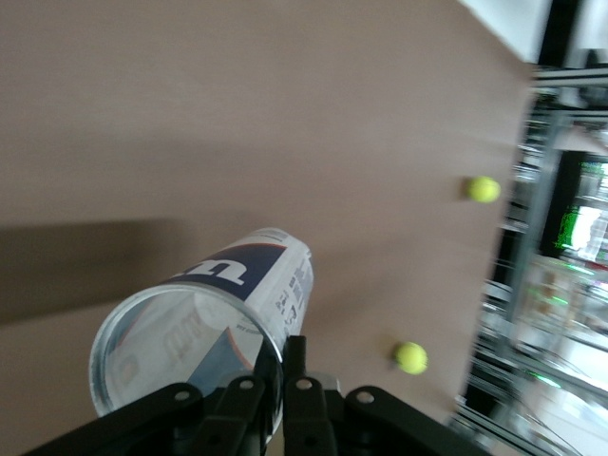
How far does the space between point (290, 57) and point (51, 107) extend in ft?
0.860

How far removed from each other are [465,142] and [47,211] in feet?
2.797

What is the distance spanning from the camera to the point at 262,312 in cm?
14.1

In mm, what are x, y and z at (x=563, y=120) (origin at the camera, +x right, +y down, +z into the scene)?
(1154, -503, 1639)

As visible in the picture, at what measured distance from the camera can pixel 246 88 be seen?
15.95 inches

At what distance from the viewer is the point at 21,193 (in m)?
0.280

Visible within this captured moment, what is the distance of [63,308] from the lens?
1.048ft

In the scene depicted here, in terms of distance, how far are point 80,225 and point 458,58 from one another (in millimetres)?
759

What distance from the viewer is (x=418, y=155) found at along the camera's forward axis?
0.722 m

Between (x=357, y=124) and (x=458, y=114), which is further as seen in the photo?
(x=458, y=114)

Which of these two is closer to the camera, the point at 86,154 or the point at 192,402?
the point at 192,402

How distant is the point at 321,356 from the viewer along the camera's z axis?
0.633 metres

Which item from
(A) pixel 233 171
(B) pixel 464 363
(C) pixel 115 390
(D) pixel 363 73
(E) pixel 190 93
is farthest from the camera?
(B) pixel 464 363

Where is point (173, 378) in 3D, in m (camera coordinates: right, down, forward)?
(-0.065, 0.071, 0.178)

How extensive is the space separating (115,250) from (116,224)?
2.4 centimetres

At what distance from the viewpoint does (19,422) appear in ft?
1.032

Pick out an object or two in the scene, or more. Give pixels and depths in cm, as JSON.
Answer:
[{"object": "tennis can", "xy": [205, 328], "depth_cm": 20.8}]

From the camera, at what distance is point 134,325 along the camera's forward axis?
0.561 ft
